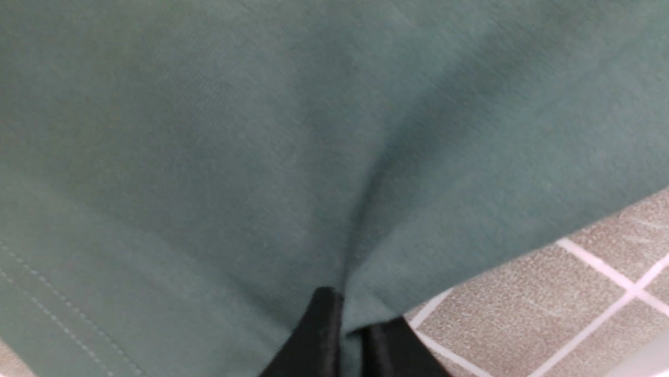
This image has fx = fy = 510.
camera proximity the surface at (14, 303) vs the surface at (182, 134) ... surface at (182, 134)
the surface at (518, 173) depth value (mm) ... 114
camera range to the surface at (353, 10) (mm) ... 107
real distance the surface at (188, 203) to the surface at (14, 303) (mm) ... 66
